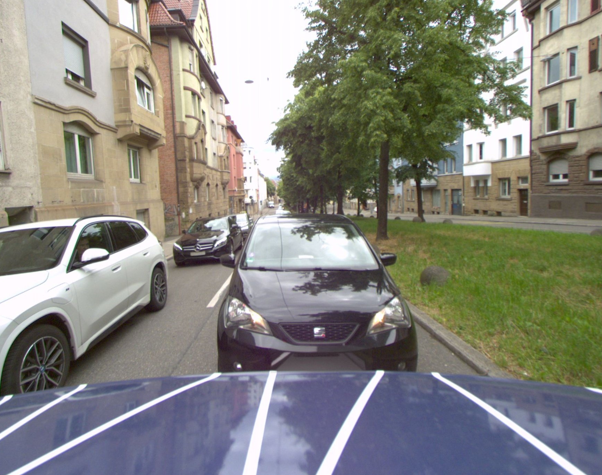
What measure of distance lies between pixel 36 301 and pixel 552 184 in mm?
28141

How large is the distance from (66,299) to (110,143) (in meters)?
11.0

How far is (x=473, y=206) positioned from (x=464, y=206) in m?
1.44

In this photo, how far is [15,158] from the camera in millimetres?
7227

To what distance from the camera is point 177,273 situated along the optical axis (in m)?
9.16

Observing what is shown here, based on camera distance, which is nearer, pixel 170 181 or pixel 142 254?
pixel 142 254

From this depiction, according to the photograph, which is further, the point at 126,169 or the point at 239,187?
the point at 239,187

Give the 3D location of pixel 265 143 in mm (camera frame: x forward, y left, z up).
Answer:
(16199, 1984, 4934)

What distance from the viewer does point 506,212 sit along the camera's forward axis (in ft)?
90.8

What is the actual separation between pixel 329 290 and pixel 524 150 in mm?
28251

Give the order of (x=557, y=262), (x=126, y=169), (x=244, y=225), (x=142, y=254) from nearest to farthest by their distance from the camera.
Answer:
(x=142, y=254) < (x=557, y=262) < (x=126, y=169) < (x=244, y=225)

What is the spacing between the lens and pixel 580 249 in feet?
26.7

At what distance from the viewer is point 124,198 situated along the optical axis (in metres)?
12.6

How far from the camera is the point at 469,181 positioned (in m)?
32.2

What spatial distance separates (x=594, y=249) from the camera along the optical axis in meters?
8.39

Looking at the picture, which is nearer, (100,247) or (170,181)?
(100,247)

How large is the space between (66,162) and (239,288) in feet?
34.5

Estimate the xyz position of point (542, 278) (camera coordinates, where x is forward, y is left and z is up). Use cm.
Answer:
(588, -404, -66)

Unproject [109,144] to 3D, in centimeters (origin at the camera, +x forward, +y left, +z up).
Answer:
(1156, 760, 363)

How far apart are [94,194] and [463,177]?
107 ft

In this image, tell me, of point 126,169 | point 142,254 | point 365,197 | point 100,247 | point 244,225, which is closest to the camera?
point 100,247

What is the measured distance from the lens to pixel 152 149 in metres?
15.1

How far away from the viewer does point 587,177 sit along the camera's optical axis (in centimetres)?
2047
